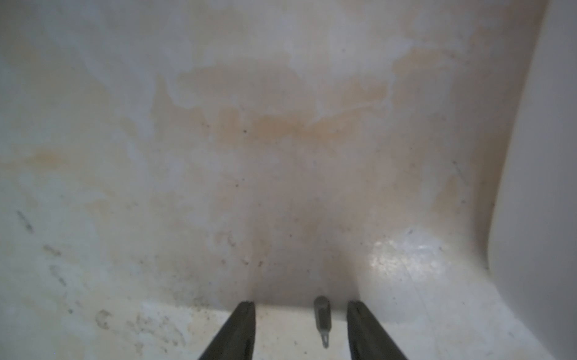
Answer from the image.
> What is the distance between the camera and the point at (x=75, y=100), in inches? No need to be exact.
about 3 inches
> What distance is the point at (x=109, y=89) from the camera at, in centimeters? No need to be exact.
about 8 centimeters
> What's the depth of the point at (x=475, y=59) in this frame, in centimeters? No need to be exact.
about 6 centimeters
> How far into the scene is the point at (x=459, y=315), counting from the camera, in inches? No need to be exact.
about 3 inches
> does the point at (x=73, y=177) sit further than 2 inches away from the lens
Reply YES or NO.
YES
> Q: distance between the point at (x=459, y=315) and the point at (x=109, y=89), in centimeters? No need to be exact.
about 16 centimeters
